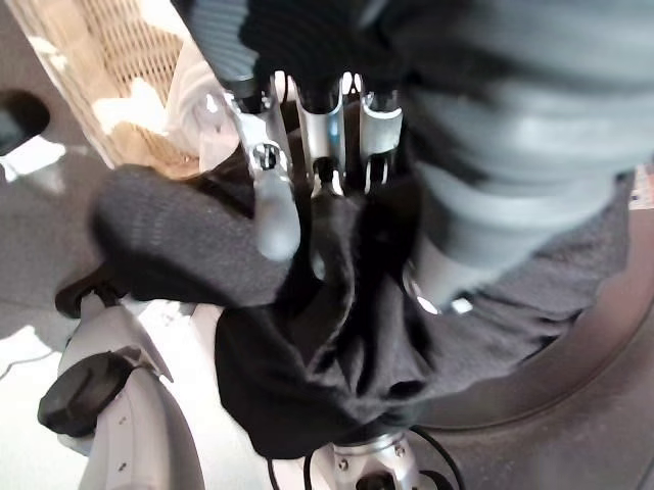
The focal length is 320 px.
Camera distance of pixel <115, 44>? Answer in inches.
15.4 in
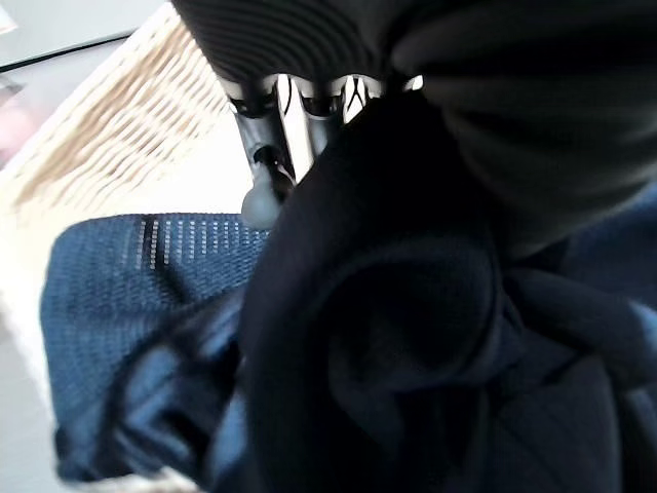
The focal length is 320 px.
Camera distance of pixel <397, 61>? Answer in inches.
2.4 in
